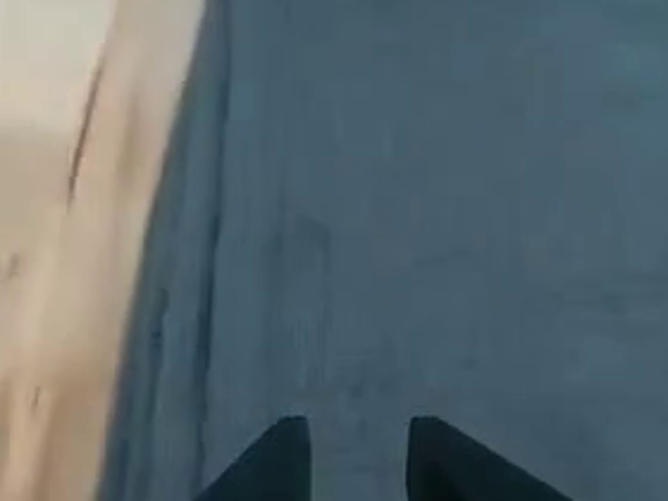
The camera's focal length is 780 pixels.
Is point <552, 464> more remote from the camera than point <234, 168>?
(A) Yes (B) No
(B) No
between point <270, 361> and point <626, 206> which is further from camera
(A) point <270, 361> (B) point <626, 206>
(B) point <626, 206>
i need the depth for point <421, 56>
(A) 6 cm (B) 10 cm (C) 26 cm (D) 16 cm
(C) 26 cm
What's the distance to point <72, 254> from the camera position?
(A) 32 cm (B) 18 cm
(B) 18 cm
